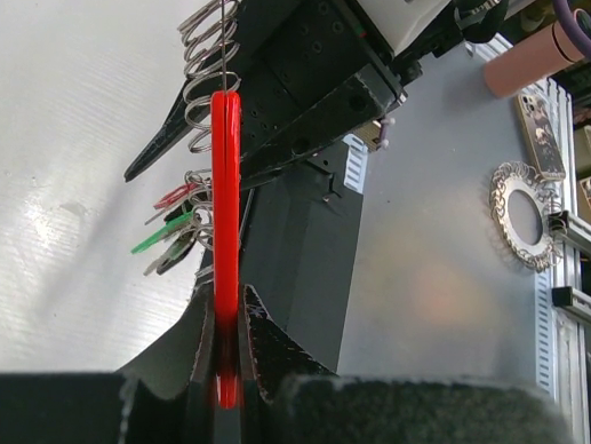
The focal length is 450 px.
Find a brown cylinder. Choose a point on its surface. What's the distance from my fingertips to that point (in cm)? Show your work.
Where the fingertips would meet: at (226, 293), depth ≈ 14.9 cm
Brown cylinder: at (548, 50), depth ≈ 62.3 cm
Ahead = object depth − fingertip depth = 62.3 − 14.9 = 47.4 cm
Right of the fingertips ≈ 44.6 cm
Down from the fingertips ≈ -28.5 cm
Straight-line distance = √(ahead² + right² + down²) = √(47.4² + 44.6² + (-28.5)²) = 71.1 cm
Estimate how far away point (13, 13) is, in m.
0.37
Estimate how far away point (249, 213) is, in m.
0.44
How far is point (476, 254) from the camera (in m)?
0.59
